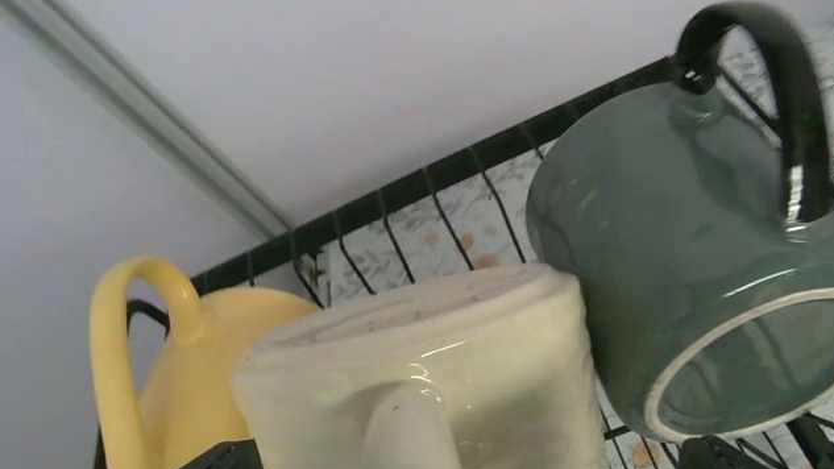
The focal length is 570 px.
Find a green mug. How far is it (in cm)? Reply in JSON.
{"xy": [742, 286], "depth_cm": 13.6}
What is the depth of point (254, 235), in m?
0.606
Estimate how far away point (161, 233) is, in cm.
51.0
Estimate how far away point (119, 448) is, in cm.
16.4
